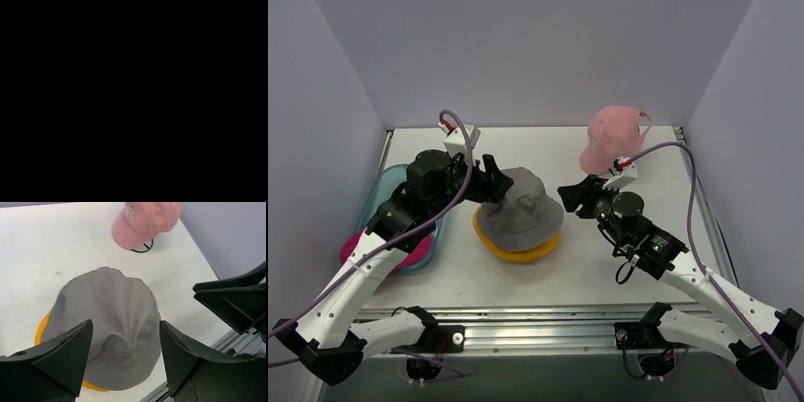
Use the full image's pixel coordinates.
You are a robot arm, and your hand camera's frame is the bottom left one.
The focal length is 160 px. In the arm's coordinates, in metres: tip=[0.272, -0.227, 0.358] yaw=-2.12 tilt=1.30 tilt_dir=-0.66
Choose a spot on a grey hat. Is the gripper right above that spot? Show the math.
Grey hat: at (109, 322)
Where the gripper would land: (110, 336)
Gap right in the picture ≈ -0.001 m
Gap up in the picture ≈ 0.019 m
Picture right, in the arm's axes = (cos(yaw), sin(yaw)) = (cos(-2.12), sin(-2.12)) = (-0.522, -0.853)
Picture up, in the arm's axes = (-sin(yaw), cos(yaw)) = (0.853, -0.522)
Move = gap right · picture right + gap up · picture up = -0.001 · (-0.522, -0.853) + 0.019 · (0.853, -0.522) = (0.017, -0.009) m
New position = tip + move = (0.272, -0.227) + (0.017, -0.009) = (0.289, -0.236) m
Length of the move = √(0.017² + (-0.009)²) = 0.019 m
Lined up (within 0.02 m)? 0.019 < 0.02, so yes
